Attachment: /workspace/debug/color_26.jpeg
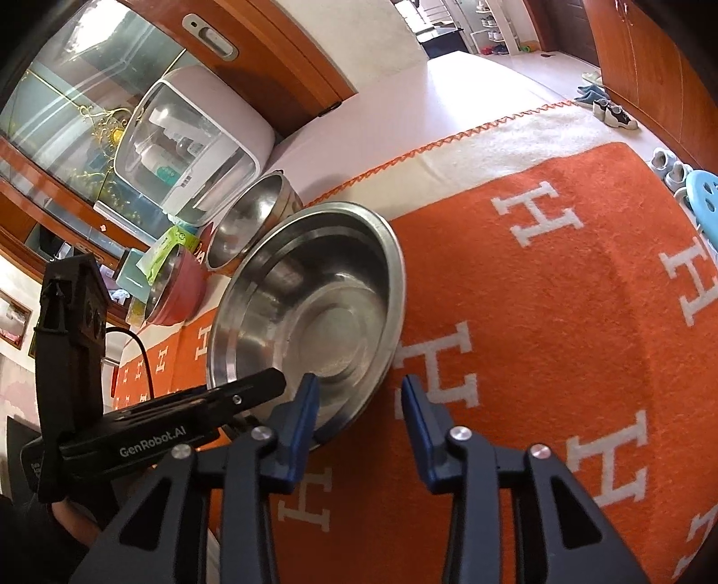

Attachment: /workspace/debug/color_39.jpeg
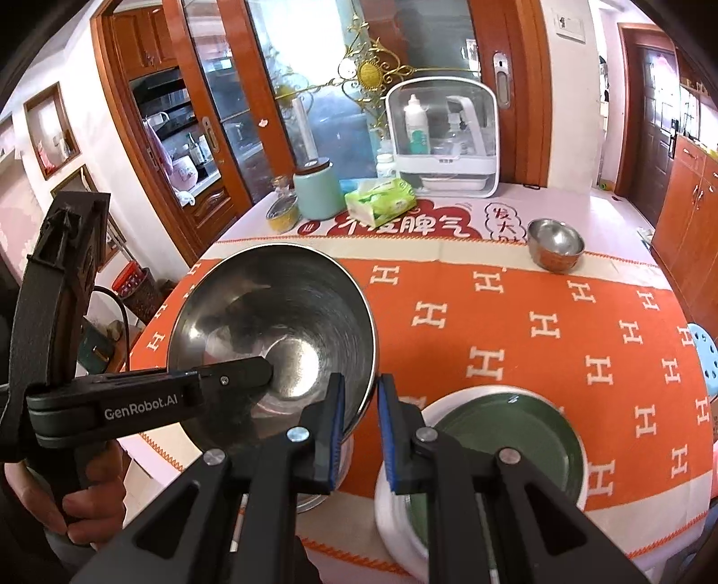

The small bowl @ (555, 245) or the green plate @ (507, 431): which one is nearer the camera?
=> the green plate
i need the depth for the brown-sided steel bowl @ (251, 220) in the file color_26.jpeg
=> roughly 253 mm
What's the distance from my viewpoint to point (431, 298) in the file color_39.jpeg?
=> roughly 401 mm
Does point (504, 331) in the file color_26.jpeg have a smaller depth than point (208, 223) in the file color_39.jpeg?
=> yep
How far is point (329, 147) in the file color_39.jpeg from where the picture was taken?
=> roughly 723 mm
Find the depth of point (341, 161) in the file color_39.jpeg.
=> roughly 748 mm
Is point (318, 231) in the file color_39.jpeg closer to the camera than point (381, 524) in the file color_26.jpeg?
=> nope
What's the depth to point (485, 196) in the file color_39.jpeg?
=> roughly 576 mm
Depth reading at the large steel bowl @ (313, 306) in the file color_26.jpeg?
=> roughly 199 mm
